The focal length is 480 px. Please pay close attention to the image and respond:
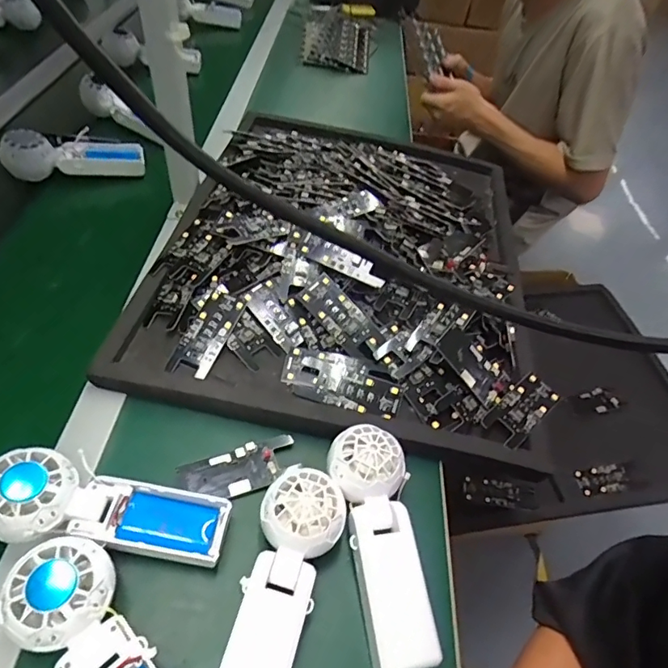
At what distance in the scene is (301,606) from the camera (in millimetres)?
335

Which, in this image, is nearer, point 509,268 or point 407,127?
point 509,268

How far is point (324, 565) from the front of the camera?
1.227 ft

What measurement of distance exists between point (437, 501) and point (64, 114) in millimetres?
787

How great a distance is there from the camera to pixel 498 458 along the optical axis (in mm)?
432

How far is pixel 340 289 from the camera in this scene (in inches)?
20.11

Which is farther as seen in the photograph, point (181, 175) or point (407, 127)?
point (407, 127)

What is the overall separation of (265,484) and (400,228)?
1.037 ft

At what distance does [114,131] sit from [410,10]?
89.9 cm

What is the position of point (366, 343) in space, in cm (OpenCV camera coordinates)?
(3.3, 0.9, 49.2)

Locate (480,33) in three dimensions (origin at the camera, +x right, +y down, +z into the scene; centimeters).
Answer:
(45.6, -93.4, 149.6)

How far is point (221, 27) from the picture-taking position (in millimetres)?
1097

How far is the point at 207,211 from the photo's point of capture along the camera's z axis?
1.955ft

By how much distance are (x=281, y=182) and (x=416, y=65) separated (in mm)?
604

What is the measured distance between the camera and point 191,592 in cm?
35.6

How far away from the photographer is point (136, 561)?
0.36 m

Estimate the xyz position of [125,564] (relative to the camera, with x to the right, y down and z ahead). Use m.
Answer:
(-0.156, 0.173, 0.361)

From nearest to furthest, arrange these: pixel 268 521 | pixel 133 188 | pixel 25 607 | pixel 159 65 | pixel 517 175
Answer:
1. pixel 25 607
2. pixel 268 521
3. pixel 159 65
4. pixel 133 188
5. pixel 517 175

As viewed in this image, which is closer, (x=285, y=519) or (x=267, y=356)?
(x=285, y=519)

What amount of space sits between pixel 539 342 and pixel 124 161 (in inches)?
26.72

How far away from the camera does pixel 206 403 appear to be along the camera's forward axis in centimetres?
43.6

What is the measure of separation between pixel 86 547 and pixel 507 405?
37.4cm

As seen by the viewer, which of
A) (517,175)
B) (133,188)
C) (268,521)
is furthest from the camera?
(517,175)
